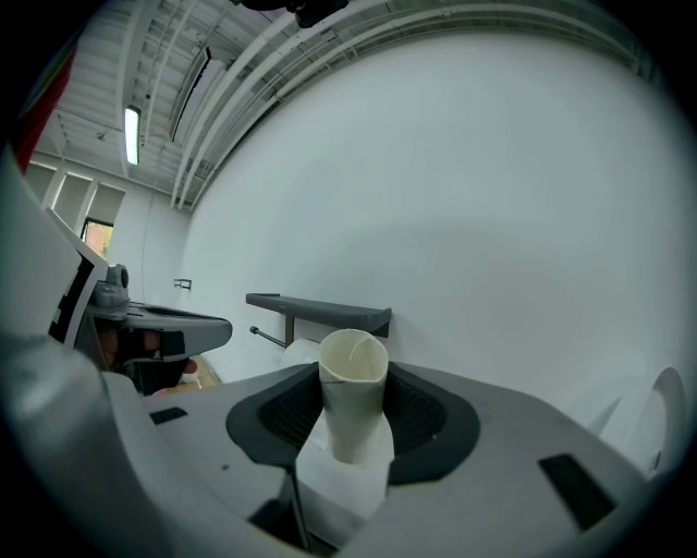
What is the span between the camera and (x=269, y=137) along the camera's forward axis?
2.407ft

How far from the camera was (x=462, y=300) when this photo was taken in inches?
8.12

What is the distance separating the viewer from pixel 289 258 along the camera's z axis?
0.404 meters

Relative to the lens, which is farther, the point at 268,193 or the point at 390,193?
the point at 268,193

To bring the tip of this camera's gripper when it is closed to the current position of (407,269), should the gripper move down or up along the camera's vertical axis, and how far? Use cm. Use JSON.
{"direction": "up", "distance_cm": 6.8}

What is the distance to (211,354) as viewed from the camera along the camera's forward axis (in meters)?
0.668

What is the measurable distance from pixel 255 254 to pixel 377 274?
1.446 ft

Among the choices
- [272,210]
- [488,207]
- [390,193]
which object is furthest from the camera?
[272,210]

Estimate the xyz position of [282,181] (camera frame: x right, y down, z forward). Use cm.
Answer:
(-23.7, -33.7, 49.2)

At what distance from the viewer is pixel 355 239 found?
1.009 ft

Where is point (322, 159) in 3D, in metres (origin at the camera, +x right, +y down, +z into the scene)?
(-0.080, -0.338, 0.400)

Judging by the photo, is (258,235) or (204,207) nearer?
(258,235)

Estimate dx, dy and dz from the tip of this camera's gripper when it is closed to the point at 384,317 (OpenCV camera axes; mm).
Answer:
(55, 3, 124)

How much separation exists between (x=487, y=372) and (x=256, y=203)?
2.715 ft

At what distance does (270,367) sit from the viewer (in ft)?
1.292

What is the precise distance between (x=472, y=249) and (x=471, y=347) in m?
0.141

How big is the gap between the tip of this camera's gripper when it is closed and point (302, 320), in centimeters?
26.9

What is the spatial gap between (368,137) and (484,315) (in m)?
0.446

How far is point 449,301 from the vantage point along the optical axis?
216 millimetres

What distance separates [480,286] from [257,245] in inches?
23.68

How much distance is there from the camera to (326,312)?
0.671 ft

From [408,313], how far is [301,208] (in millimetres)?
366

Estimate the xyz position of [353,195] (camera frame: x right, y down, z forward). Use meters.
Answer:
(0.004, -0.175, 0.322)

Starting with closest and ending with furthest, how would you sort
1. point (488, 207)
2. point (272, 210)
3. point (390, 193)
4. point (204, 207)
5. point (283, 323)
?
point (488, 207)
point (390, 193)
point (283, 323)
point (272, 210)
point (204, 207)

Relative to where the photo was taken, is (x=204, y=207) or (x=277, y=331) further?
(x=204, y=207)

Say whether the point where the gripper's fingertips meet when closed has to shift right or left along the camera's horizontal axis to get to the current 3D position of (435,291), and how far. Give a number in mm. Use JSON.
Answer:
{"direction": "right", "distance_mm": 131}

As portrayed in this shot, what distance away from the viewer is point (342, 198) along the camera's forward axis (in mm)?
336
